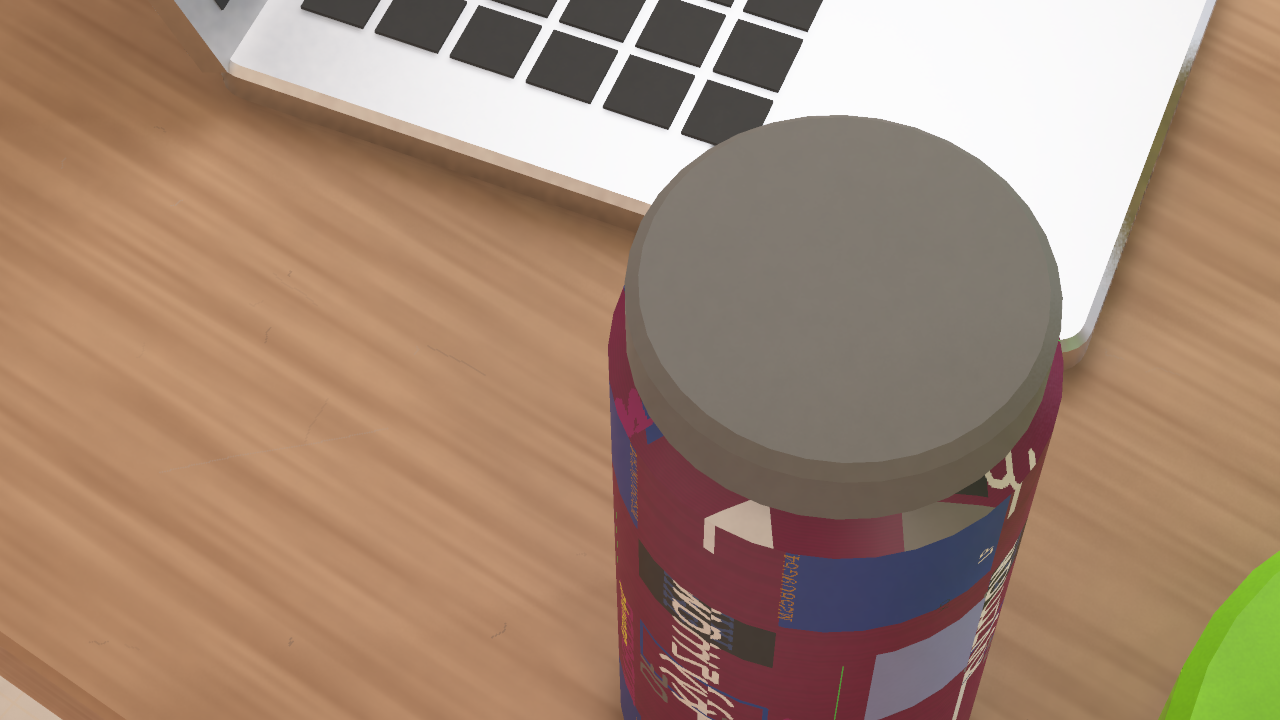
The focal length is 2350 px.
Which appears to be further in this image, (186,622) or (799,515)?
(186,622)

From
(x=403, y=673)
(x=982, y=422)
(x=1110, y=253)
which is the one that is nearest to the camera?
(x=982, y=422)

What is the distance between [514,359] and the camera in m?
0.509

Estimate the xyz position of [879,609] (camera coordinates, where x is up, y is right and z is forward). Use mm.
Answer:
(-38, 36, 354)

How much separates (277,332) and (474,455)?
2.12 inches

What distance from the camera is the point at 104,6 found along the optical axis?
0.561 meters

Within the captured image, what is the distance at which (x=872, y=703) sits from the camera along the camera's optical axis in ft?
1.266

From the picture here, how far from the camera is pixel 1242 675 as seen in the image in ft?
1.416

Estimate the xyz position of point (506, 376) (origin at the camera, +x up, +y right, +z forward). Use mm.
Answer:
(-4, -29, 507)

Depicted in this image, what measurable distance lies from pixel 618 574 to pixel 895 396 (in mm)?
92

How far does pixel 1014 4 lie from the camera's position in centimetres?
54.4

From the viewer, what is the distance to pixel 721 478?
13.18 inches

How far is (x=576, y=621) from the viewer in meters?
0.477

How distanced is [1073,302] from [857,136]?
0.162 m

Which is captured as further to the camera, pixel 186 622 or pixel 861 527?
pixel 186 622

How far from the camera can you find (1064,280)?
0.504 metres
